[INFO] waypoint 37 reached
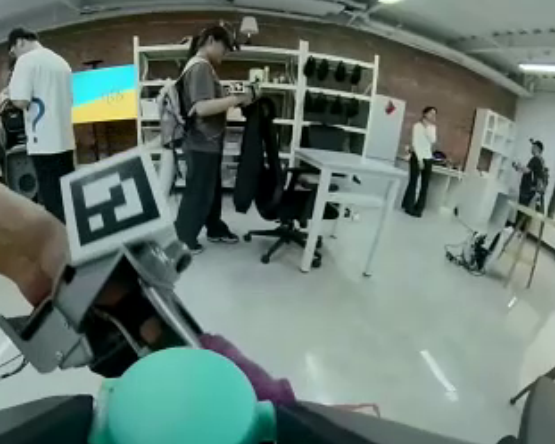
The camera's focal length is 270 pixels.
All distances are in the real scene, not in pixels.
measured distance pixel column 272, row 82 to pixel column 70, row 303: 3.74 meters
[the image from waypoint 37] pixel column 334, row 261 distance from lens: 2.23 meters
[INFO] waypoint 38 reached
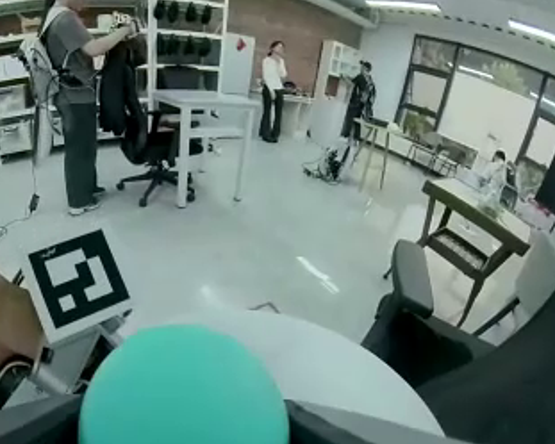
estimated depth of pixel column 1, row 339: 0.10 meters
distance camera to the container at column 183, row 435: 0.04 meters
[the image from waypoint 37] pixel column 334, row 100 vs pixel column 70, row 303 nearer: Pixel column 70, row 303
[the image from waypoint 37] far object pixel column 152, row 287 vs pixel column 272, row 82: Pixel column 272, row 82
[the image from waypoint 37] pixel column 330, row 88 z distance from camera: 3.57 meters
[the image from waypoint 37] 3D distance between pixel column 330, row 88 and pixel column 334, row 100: 0.16 meters
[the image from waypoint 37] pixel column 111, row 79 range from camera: 3.06 meters
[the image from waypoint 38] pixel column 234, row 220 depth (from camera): 1.95 meters
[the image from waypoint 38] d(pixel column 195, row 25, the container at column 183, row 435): 4.15 meters
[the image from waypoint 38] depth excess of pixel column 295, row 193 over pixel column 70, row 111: 1.39 meters
